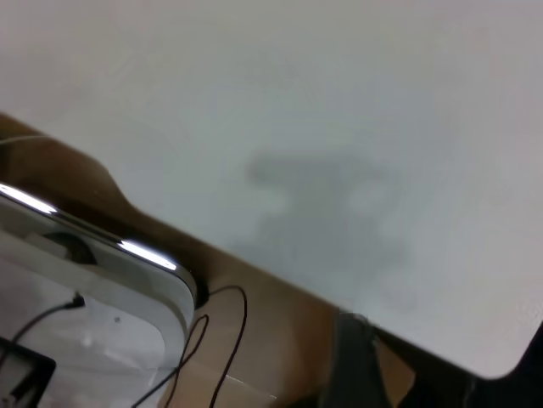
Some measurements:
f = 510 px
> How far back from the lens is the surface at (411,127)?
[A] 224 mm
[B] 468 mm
[B] 468 mm
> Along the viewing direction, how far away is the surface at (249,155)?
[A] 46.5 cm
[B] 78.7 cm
[A] 46.5 cm
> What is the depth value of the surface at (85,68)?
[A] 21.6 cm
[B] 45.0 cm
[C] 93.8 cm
[B] 45.0 cm
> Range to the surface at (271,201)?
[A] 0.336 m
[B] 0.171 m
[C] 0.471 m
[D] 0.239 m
[C] 0.471 m
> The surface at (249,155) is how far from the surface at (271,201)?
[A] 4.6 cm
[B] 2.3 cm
[A] 4.6 cm
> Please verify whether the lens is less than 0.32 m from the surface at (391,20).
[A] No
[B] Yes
[A] No
